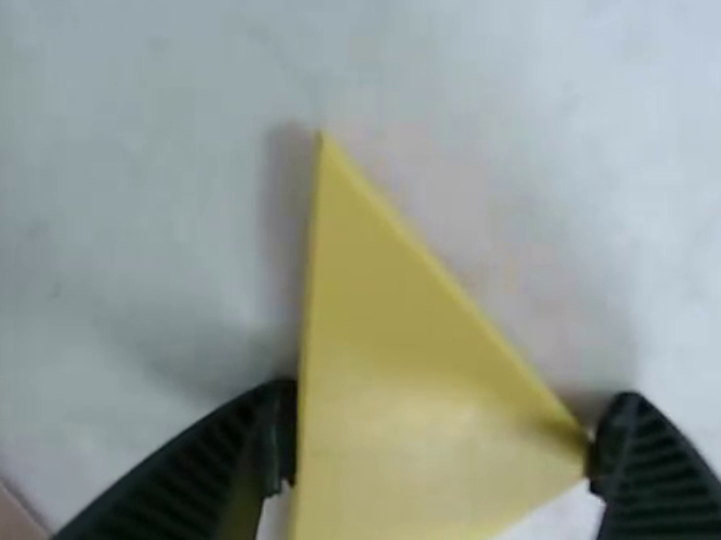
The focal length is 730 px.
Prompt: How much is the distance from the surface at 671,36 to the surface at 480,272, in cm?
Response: 3.9

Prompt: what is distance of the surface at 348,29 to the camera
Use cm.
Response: 9.5

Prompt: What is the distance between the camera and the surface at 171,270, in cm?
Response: 11.0

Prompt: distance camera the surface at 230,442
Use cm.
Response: 10.6

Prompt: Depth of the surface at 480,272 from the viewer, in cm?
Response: 10.9

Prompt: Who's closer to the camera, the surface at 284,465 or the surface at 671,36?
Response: surface at 671,36

